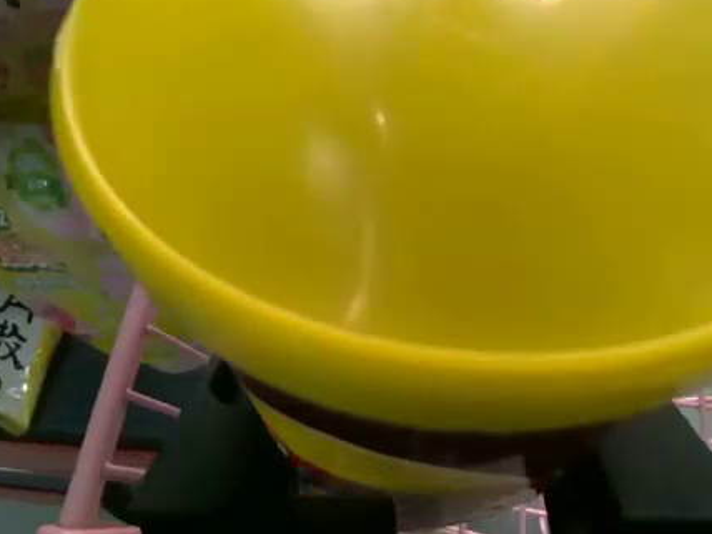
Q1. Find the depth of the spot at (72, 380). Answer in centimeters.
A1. 41.7

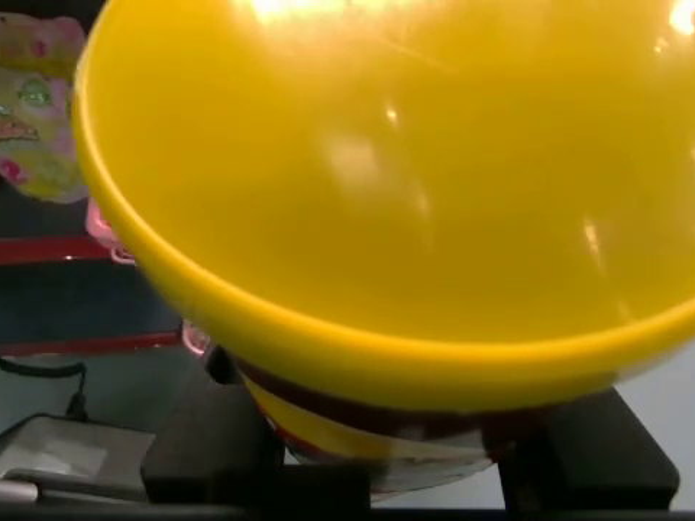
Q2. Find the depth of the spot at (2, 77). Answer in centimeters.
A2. 56.8

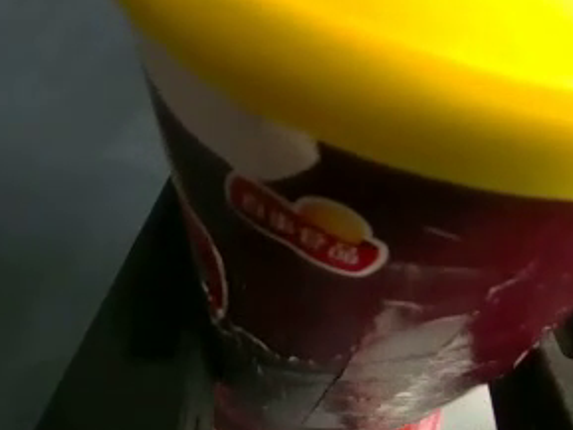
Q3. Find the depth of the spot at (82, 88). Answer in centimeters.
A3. 28.1

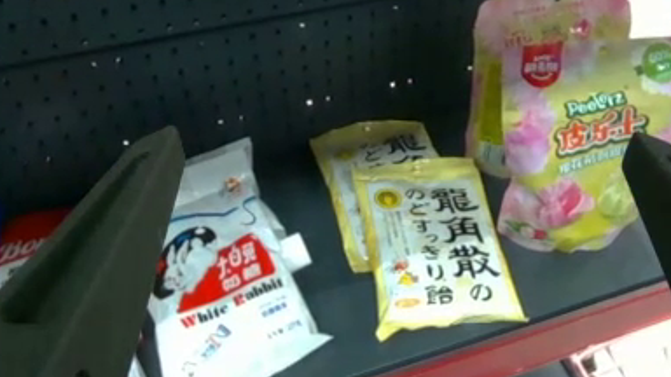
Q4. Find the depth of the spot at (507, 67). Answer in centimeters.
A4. 46.7

